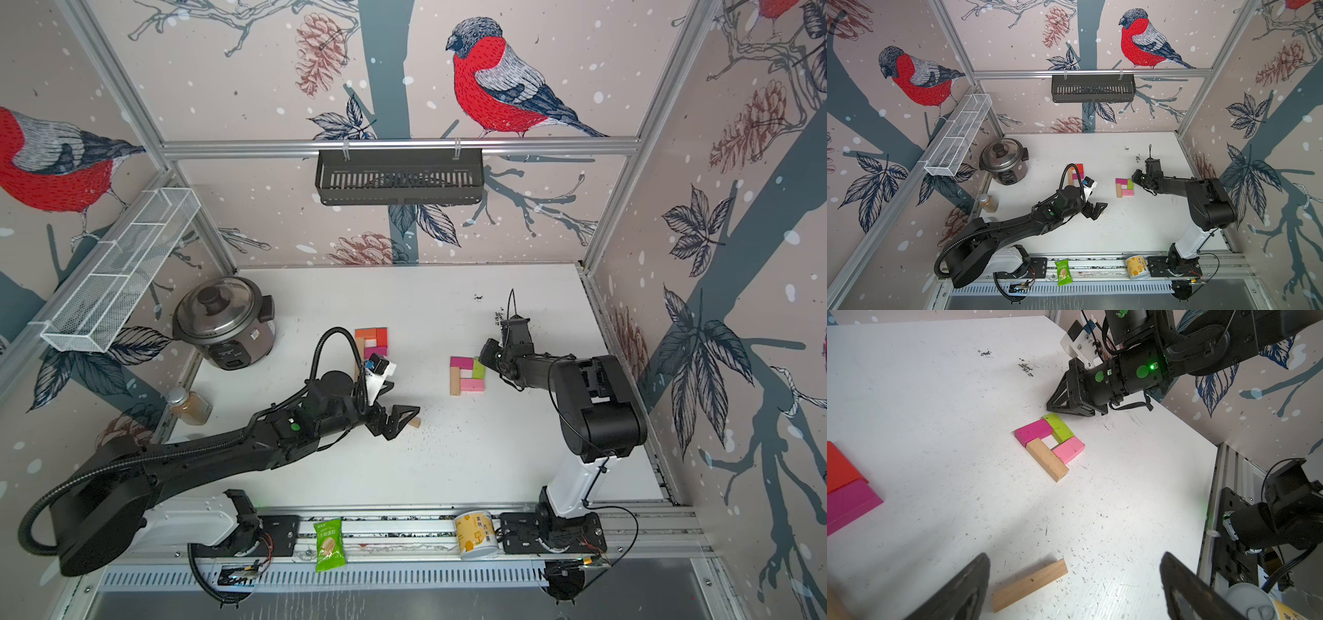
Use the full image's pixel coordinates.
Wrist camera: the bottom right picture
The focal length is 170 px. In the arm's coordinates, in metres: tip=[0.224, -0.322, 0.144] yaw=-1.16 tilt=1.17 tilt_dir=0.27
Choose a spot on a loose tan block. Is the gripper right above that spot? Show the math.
Loose tan block: at (1029, 584)
Where the gripper would land: (1040, 583)
Error right in the picture ≈ -0.010 m
Error up in the picture ≈ -0.001 m
Picture right, in the arm's axes = (cos(yaw), sin(yaw)) = (cos(-1.16), sin(-1.16)) = (0.399, -0.917)
Picture up, in the arm's axes = (-sin(yaw), cos(yaw)) = (0.917, 0.399)
Move = error right × picture right + error up × picture up = -0.010 × (0.399, -0.917) + (-0.001) × (0.917, 0.399) = (-0.005, 0.009) m
New position = tip + move = (0.224, -0.322) + (-0.005, 0.009) = (0.219, -0.313) m
Length of the move = √((-0.005)² + 0.009²) = 0.010 m
Lined up (within 0.02 m)? 0.010 < 0.02, so yes
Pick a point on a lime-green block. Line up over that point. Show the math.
Lime-green block: at (1058, 428)
Where the gripper would land: (1040, 583)
Error right in the picture ≈ 0.008 m
Error up in the picture ≈ 0.224 m
Picture right, in the arm's axes = (cos(yaw), sin(yaw)) = (cos(-1.16), sin(-1.16)) = (0.399, -0.917)
Picture up, in the arm's axes = (-sin(yaw), cos(yaw)) = (0.917, 0.399)
Move = error right × picture right + error up × picture up = 0.008 × (0.399, -0.917) + 0.224 × (0.917, 0.399) = (0.209, 0.082) m
New position = tip + move = (0.224, -0.322) + (0.209, 0.082) = (0.433, -0.240) m
Length of the move = √(0.209² + 0.082²) = 0.225 m
Lined up to begin with (within 0.02 m)? 0.225 ≥ 0.02, so no
